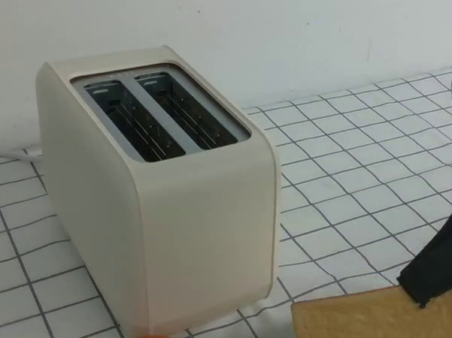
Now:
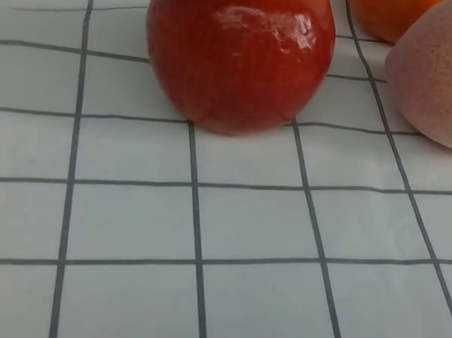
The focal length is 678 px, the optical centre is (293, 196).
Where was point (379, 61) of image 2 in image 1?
out of view
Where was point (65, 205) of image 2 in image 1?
out of view
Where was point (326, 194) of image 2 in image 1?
out of view
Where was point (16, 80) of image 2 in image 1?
out of view
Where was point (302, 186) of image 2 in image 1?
out of view
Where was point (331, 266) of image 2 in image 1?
out of view
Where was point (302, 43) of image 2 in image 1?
out of view
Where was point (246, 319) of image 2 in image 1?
out of view
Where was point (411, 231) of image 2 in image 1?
out of view
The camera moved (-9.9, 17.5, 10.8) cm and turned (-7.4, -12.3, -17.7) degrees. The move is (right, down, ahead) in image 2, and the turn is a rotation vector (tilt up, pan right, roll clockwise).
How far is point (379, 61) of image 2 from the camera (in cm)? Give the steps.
In image 1: out of view, so can't triangulate
Estimated depth ≈ 36.5 cm
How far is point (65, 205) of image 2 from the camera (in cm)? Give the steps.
In image 1: out of view, so can't triangulate
Estimated depth ≈ 25.8 cm
